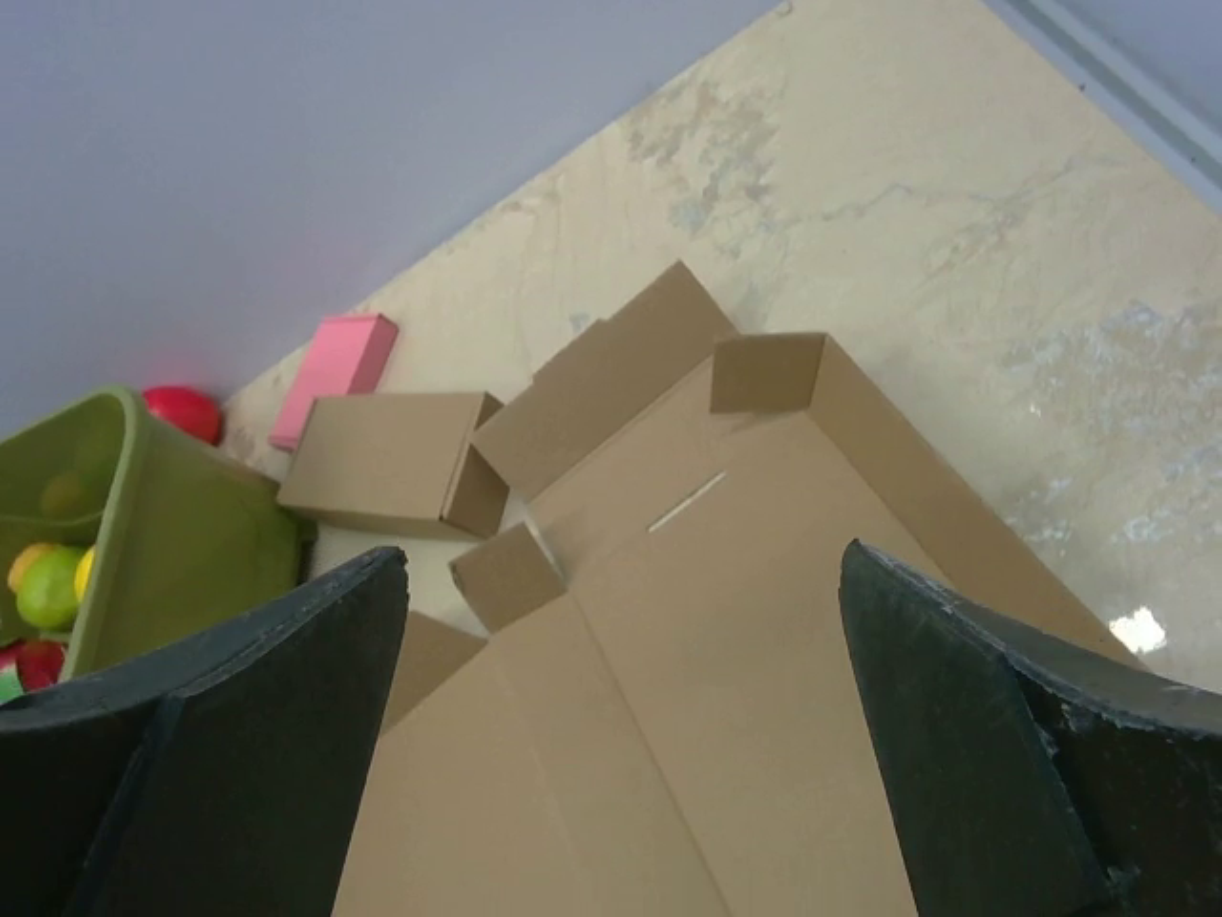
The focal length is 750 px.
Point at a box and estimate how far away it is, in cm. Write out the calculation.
Position in the image: (384, 463)
Edges: (393, 394), (393, 533)
Size in the image = 533 - 394 = 139 px
Actual size ≈ 10.0 cm
Depth = focal length * actual size / size in the image = 750 * 10.0 / 139 = 54.0 cm
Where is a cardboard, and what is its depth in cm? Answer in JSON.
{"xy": [652, 744], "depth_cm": 40.4}
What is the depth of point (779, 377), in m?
0.411
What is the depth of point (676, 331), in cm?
45.9
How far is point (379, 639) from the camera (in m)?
0.133
